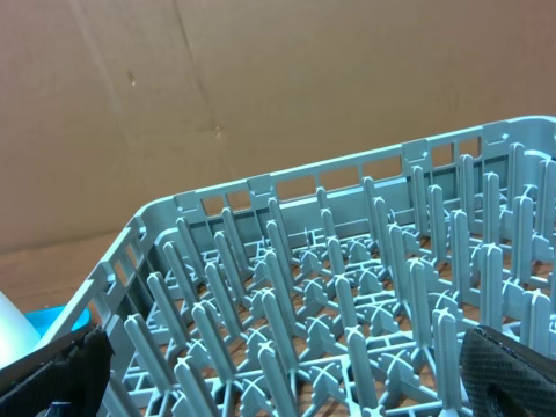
[request] what is distance between pixel <324, 81> and pixel <517, 381>
Answer in cm. Answer in JSON.
[reply] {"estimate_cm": 52.5}
[request] I need the actual distance from pixel <213, 78> to pixel <516, 294>, not the on-screen one. Answer in cm. Answer in JSON.
[reply] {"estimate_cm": 46.7}
[request] Depth reading at pixel <517, 381> (cm)? Answer in JSON.
[reply] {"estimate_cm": 7.2}
[request] What's the camera's distance to pixel <516, 294> (cm)? Answer in JSON.
[reply] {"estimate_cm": 30.2}
[request] Depth estimate for pixel <213, 78>, please. Answer in cm. Answer in JSON.
[reply] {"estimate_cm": 55.6}
